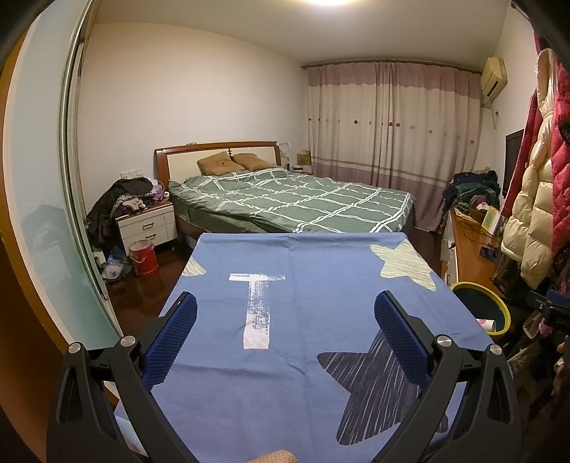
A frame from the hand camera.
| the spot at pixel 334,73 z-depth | 9.2 feet. |
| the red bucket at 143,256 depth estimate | 5.1 feet. |
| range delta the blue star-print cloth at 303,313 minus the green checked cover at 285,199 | -4.4 feet. |
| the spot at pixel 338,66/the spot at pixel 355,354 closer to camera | The spot at pixel 355,354. |
